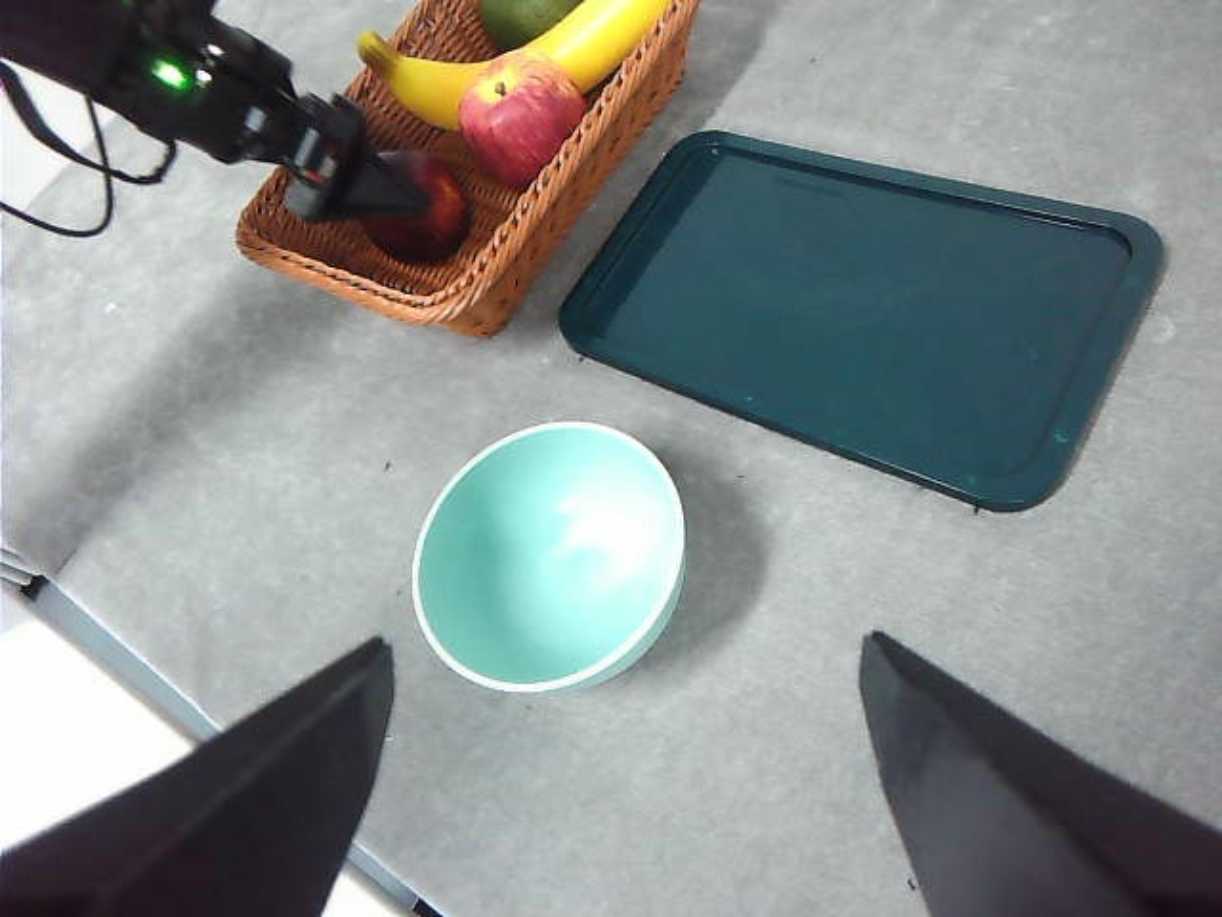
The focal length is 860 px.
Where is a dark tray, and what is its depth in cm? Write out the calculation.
Pixel: (871, 304)
Opposite edges: (631, 204), (1111, 382)
Apparent span = √((1111 - 631)² + (382 - 204)²) = 512 px
Actual span ≈ 27.0 cm
Distance = focal length × actual span / apparent span = 860 × 27.0 / 512 = 45.4 cm
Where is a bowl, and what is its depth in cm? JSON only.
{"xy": [548, 554], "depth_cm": 41.7}
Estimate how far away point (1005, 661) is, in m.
0.336
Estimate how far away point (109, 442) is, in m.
0.550
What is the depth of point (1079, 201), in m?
0.424
